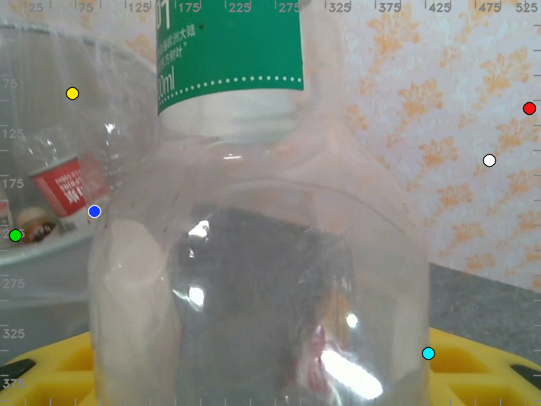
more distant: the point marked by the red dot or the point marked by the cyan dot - The point marked by the red dot
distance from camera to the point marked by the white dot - 469 mm
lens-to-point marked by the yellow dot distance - 344 mm
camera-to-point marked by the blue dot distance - 365 mm
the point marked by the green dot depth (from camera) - 352 mm
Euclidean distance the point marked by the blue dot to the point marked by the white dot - 523 mm
